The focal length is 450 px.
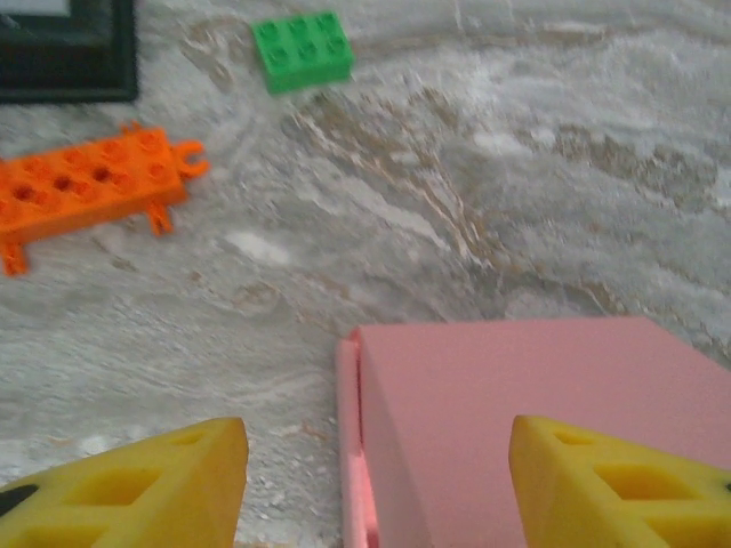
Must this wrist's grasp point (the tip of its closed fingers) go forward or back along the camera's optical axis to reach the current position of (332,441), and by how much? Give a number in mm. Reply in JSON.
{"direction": "forward", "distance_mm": 120}

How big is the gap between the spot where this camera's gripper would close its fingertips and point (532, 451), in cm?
3.1

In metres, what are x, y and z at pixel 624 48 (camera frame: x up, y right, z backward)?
(0.159, 0.178, -0.312)

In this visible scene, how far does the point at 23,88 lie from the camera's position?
213 mm

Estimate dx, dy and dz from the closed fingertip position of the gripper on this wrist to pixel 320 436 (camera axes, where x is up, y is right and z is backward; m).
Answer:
(-0.042, -0.025, -0.119)

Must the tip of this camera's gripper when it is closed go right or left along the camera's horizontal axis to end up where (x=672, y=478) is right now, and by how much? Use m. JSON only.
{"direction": "right", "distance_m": 0.043}

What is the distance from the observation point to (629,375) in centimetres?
18.0

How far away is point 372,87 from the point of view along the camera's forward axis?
26.3 cm

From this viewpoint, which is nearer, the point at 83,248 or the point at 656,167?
the point at 83,248

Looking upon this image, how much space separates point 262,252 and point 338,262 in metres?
0.04

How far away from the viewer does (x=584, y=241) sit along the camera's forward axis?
267 mm

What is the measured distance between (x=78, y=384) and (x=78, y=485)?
16.0cm

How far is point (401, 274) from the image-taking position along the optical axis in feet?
0.79

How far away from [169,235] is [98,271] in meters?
0.04

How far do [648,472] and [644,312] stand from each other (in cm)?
22.9

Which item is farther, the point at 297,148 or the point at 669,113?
the point at 669,113

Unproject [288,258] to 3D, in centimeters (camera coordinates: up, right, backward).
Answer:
(0.8, -4.2, -22.9)

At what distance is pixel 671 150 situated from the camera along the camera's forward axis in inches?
11.74

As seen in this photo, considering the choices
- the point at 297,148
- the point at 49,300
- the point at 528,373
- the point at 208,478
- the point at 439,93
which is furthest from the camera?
the point at 439,93

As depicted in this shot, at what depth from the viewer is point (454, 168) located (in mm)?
261

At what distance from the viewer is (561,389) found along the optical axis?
16.7cm

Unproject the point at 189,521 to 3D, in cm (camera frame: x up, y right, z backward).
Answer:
(-3.7, -2.8, -6.7)

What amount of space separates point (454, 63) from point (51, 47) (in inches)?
8.35

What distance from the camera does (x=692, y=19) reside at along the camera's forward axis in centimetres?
33.2

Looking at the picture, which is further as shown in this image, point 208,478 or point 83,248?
point 83,248

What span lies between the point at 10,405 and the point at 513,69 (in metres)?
0.33

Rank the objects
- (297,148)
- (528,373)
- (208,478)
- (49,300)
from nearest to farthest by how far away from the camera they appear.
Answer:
1. (208,478)
2. (528,373)
3. (49,300)
4. (297,148)
